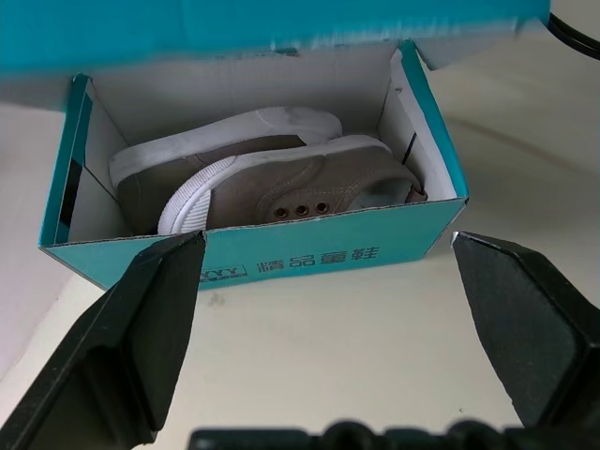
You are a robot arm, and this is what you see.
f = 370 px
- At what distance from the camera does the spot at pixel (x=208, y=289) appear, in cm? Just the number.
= 24.3
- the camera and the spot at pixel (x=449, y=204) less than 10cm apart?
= no
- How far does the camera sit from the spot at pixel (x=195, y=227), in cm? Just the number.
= 21.1
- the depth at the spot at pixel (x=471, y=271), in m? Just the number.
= 0.096
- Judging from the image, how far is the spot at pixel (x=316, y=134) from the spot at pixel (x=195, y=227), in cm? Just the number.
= 10.4
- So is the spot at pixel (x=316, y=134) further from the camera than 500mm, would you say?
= no
